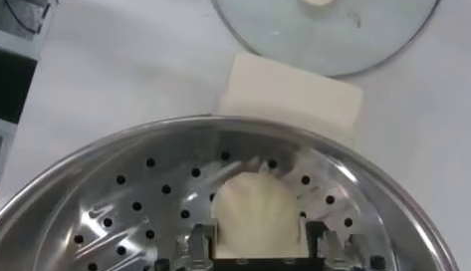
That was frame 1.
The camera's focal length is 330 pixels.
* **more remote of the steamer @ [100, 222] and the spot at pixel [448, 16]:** The spot at pixel [448, 16].
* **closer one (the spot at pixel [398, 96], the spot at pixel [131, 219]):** The spot at pixel [131, 219].
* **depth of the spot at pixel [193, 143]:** 258 mm.
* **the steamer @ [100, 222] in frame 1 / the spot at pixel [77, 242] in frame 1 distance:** 23 mm.
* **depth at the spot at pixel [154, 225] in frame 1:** 258 mm.
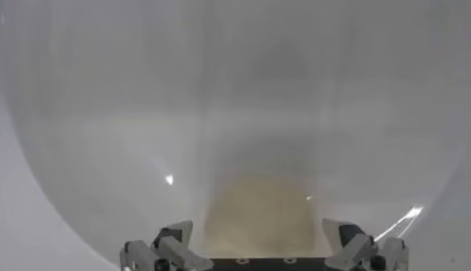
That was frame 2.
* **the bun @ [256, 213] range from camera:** 240 mm.
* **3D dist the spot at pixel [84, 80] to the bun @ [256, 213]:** 151 mm.
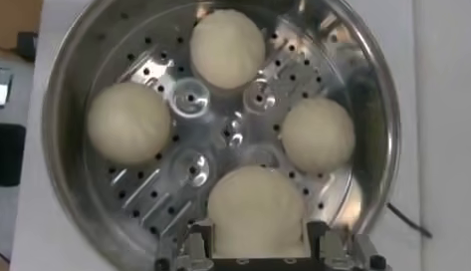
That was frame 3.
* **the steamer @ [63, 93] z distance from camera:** 268 mm.
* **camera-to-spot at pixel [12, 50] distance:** 1209 mm.
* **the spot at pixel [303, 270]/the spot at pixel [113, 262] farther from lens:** The spot at pixel [113, 262].
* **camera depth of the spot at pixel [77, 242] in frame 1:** 239 mm.
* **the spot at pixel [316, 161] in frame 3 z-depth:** 313 mm.
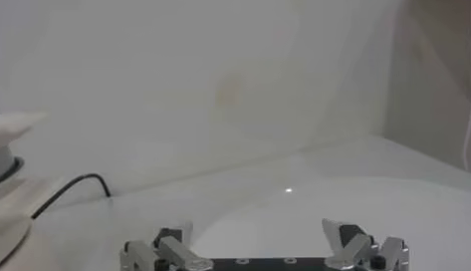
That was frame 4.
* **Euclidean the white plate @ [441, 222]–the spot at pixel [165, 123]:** 442 mm.
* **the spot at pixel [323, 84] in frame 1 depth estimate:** 188 mm.
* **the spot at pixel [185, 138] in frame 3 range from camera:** 330 mm.
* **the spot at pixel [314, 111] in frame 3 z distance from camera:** 323 mm.
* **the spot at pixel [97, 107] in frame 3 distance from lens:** 289 mm.
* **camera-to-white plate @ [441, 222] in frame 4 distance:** 307 mm.
